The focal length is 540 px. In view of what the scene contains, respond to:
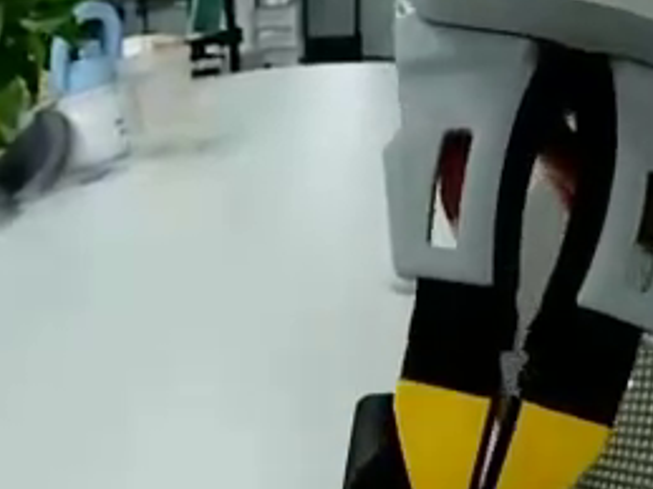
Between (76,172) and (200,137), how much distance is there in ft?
0.547

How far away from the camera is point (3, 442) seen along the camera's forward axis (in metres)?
0.194

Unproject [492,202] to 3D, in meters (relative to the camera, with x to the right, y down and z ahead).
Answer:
(0.035, -0.010, 0.111)

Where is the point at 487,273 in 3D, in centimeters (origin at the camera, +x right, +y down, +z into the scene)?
(3.4, 0.5, 10.9)

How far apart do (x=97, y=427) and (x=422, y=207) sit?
0.163 metres

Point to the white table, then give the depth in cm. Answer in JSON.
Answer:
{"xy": [23, 477], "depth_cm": 17.4}

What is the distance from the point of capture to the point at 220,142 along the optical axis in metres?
0.632

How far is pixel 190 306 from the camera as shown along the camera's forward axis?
0.910ft

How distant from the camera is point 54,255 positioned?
0.375 m

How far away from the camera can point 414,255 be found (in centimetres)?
11.5

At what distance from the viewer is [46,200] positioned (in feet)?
1.716

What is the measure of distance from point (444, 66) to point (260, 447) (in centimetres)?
13.9

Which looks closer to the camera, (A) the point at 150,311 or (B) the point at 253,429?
(B) the point at 253,429

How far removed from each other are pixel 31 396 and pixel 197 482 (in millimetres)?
112

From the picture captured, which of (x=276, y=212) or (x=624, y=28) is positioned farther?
(x=276, y=212)

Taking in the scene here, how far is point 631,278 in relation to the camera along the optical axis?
4.02 inches

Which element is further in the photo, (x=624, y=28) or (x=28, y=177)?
(x=28, y=177)

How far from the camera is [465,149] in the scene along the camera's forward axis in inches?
4.71
